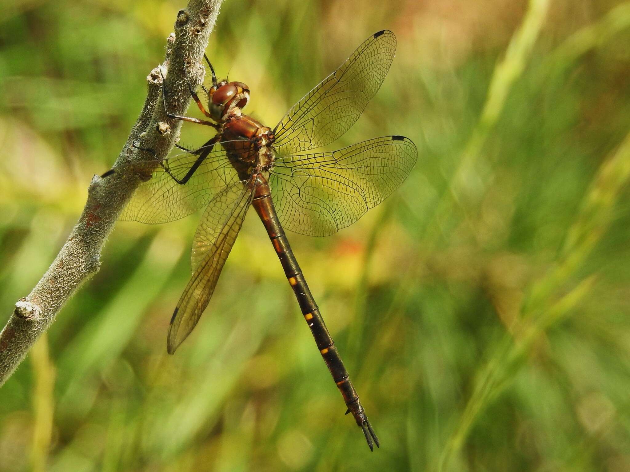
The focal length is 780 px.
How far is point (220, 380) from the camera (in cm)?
11.8
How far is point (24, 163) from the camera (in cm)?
11.6
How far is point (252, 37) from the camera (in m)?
0.12
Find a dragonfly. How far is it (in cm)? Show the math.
Position in the image: (277, 187)
Edge pixels: (173, 351), (384, 30)
Span in the image = √((384 - 173)² + (351 - 30)²) = 384 px
True span ≈ 5.1 cm
Depth = focal length · true span / span in the image = 780 · 5.1 / 384 = 10.4 cm
